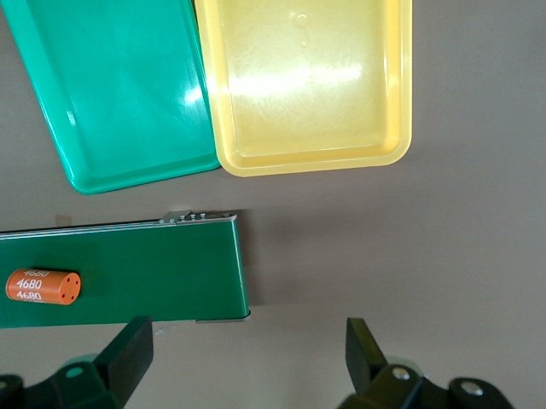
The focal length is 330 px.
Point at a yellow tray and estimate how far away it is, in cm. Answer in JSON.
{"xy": [310, 76], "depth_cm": 44.9}
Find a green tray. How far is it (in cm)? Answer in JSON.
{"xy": [114, 67], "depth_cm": 46.9}
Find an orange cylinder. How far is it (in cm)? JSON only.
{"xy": [35, 285], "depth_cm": 46.7}
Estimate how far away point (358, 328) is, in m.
0.134
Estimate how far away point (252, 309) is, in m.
0.556
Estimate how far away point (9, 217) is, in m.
0.551
